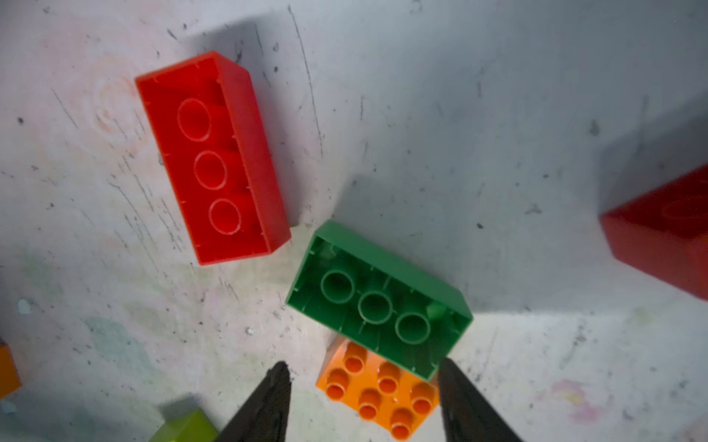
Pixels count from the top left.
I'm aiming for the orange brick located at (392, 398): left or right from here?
right
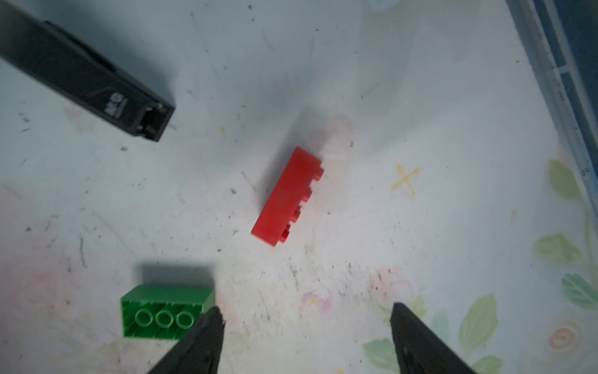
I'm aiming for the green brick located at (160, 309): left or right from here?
left
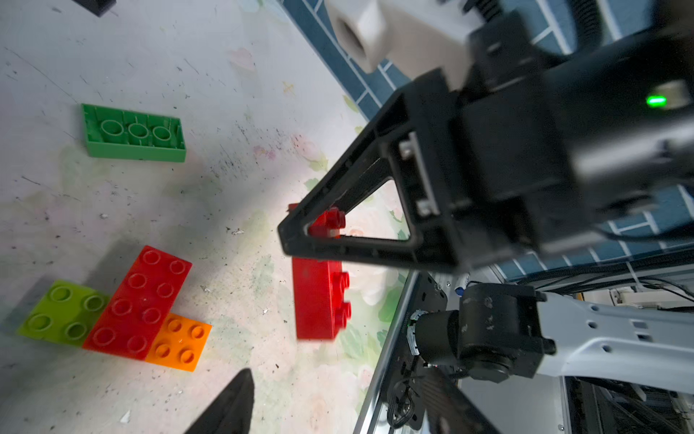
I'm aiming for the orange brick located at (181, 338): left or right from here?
left
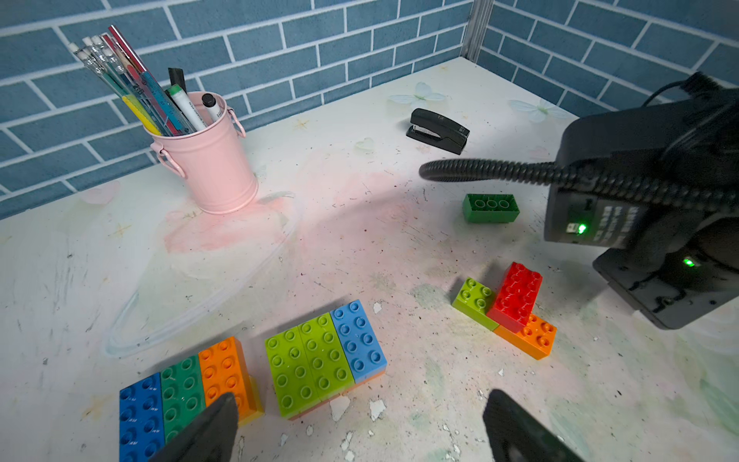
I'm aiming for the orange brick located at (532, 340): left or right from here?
right
